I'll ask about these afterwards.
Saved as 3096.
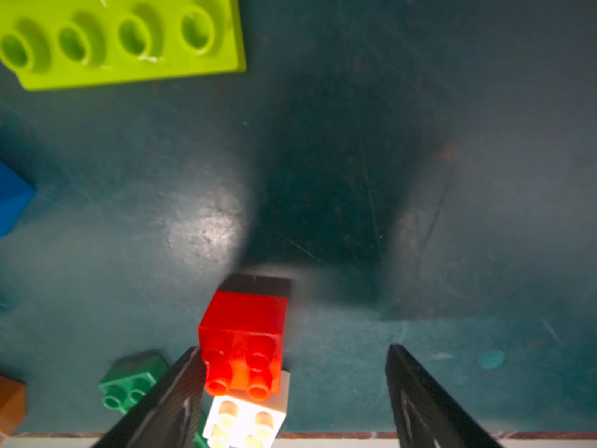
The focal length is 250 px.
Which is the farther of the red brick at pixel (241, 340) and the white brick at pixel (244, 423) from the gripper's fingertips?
the white brick

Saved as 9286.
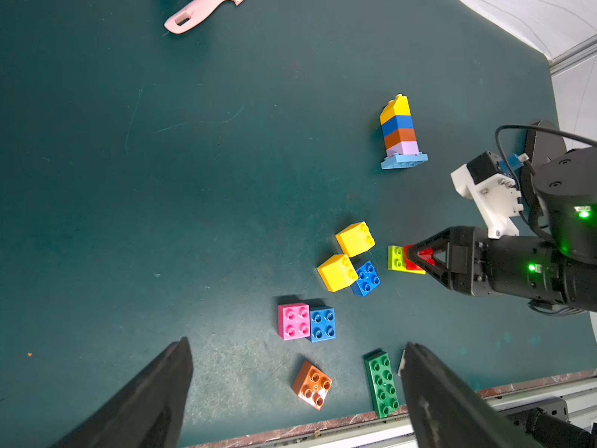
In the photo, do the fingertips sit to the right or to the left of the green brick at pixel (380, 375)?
left

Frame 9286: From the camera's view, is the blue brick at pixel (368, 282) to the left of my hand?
no

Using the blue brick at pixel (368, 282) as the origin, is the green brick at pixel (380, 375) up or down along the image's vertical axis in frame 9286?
down

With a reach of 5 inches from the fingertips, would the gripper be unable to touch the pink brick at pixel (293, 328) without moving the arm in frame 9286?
yes

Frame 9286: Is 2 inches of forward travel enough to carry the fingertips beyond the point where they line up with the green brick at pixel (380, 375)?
no

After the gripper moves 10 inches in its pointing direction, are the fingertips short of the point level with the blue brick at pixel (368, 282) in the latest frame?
no

